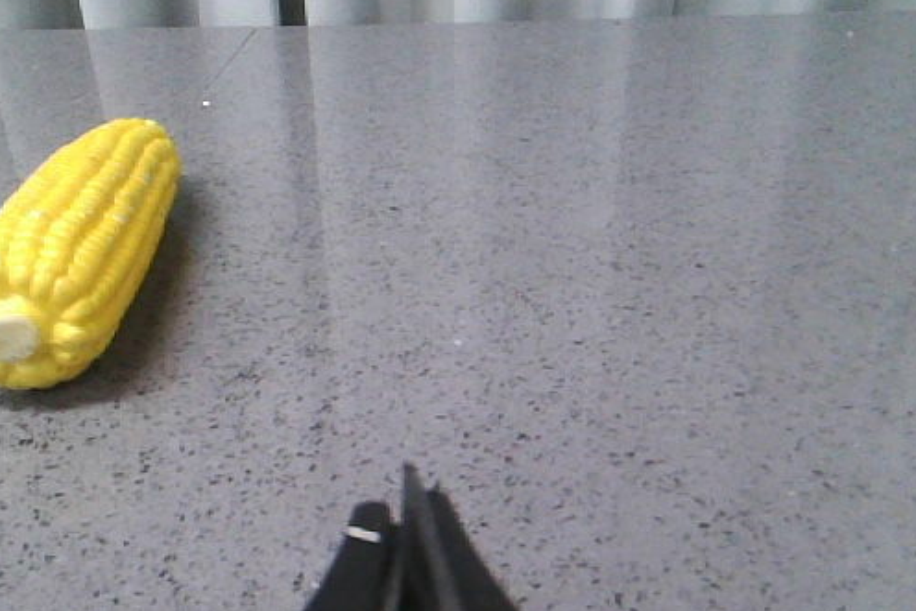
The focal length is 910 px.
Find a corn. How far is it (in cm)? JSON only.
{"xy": [60, 257], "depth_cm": 25.7}
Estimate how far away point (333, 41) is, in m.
0.666
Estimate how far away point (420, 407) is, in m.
0.263
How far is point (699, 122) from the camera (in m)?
0.476
